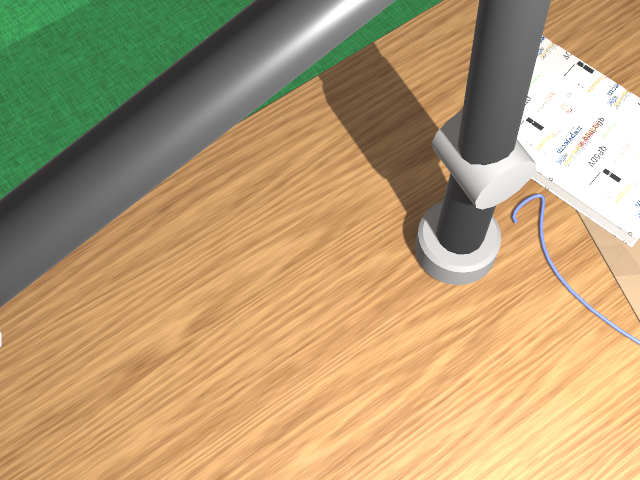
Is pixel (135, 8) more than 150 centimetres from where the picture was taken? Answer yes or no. yes
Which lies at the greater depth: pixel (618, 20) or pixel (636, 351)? pixel (618, 20)
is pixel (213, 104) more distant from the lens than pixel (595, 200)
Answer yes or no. no
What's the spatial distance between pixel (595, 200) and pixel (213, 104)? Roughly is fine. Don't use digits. fifty-eight centimetres
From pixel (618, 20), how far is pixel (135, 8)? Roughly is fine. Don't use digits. one hundred twenty-six centimetres
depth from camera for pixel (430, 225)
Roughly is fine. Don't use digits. one hundred centimetres
